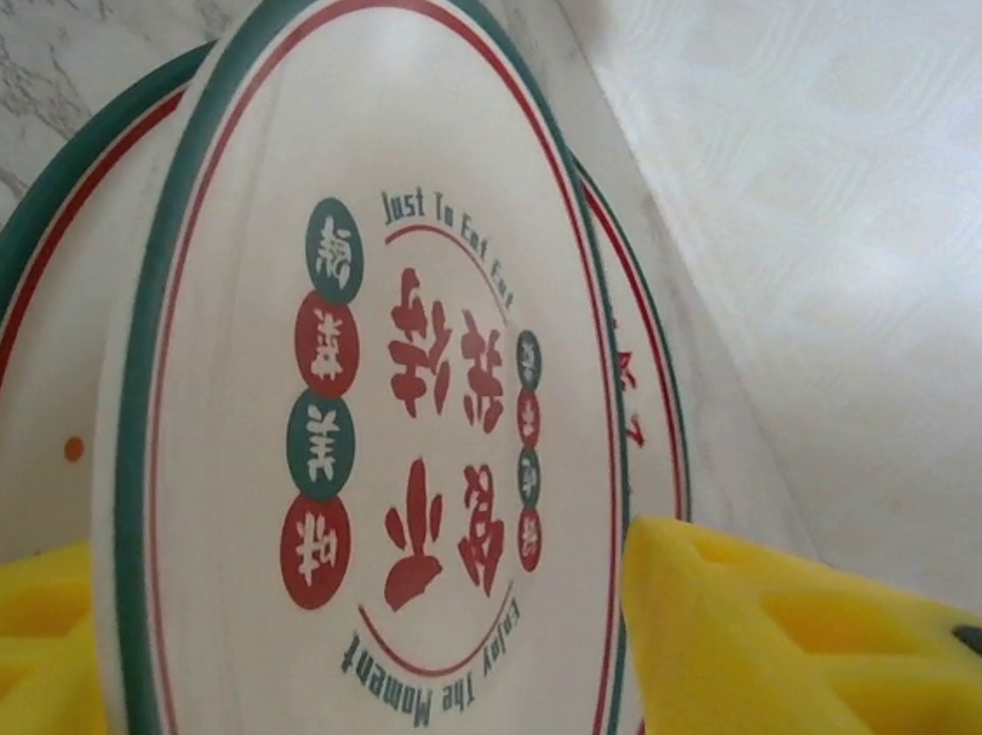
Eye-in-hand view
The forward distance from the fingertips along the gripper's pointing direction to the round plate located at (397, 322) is 5.2 centimetres.
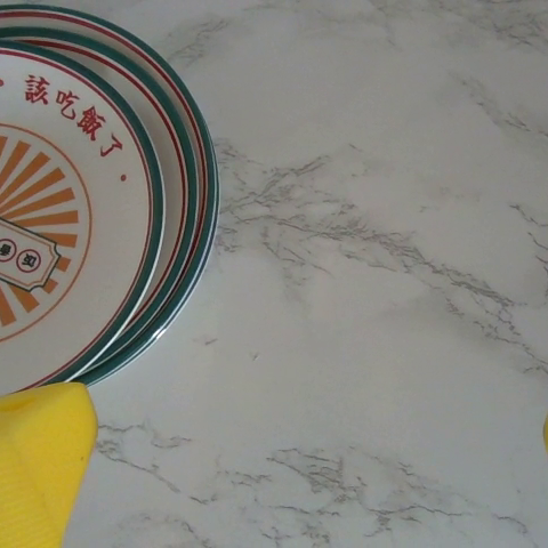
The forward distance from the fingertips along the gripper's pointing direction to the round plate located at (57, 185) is 14.1 centimetres.
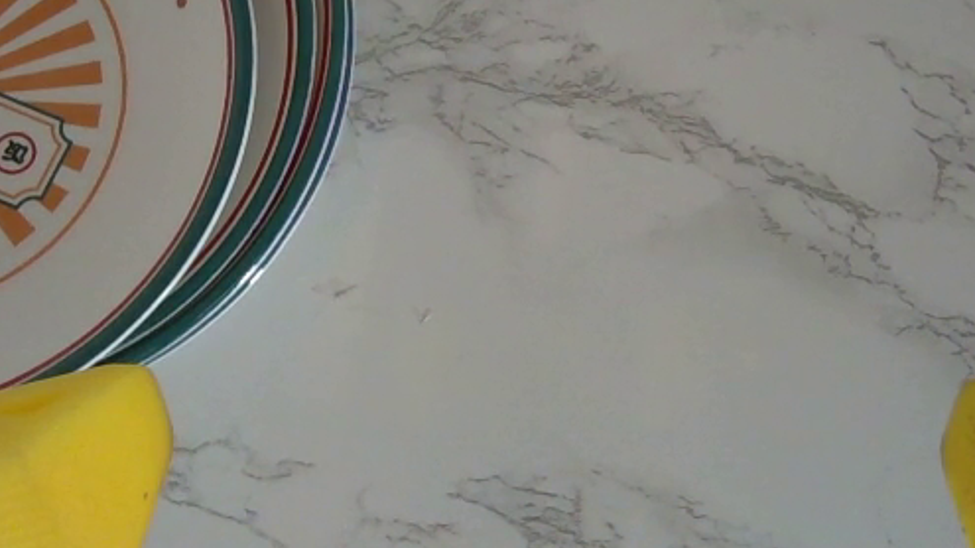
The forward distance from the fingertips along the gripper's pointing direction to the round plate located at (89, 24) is 13.4 centimetres.
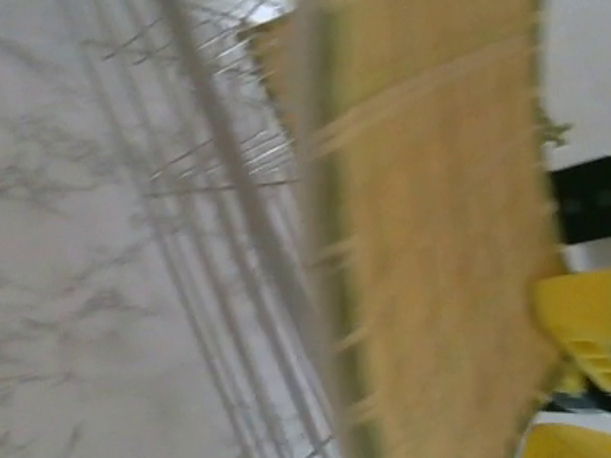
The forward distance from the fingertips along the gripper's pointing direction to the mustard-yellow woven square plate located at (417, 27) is 6.9 centimetres.
